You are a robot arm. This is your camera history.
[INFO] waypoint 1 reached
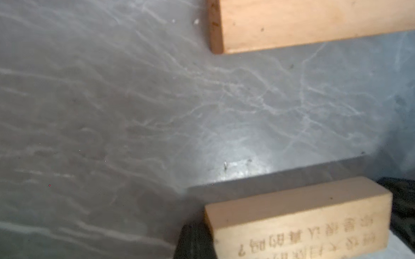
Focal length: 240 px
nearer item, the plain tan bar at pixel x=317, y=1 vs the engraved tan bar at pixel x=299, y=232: The plain tan bar.
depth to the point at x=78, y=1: 0.070m.
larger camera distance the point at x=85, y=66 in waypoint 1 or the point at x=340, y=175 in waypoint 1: The point at x=340, y=175 in waypoint 1.
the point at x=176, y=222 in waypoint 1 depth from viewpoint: 0.099m.
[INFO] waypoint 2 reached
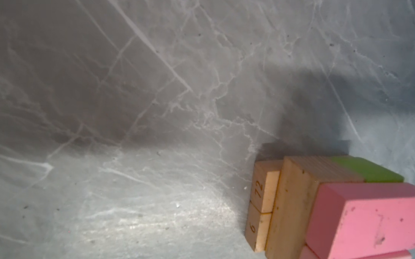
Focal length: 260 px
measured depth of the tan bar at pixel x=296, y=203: 0.123m.
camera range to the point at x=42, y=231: 0.122m.
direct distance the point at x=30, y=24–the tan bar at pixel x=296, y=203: 0.133m.
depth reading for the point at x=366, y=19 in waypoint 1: 0.079m.
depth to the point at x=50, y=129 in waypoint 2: 0.113m.
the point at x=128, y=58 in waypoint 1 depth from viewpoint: 0.078m.
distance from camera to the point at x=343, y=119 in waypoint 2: 0.162m.
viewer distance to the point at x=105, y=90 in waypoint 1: 0.079m.
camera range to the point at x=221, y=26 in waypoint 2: 0.124m.
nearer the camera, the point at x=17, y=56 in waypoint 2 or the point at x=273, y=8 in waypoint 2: The point at x=17, y=56 in waypoint 2.
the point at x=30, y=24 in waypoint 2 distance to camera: 0.103m.
